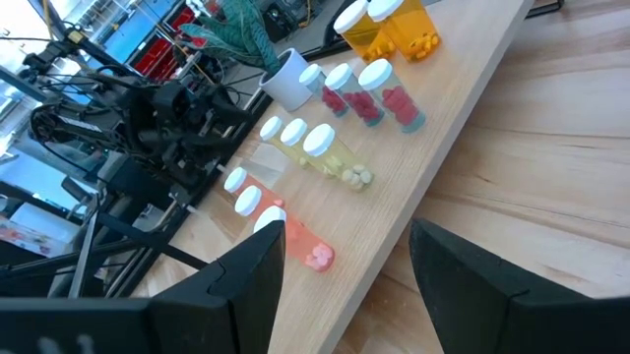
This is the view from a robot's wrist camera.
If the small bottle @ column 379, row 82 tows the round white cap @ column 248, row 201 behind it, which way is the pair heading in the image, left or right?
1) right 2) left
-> 1
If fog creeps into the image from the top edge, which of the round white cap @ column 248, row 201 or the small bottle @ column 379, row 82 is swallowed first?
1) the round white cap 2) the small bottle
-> 2
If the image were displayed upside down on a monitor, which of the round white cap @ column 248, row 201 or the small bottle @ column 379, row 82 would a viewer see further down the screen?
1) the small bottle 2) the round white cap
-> 1
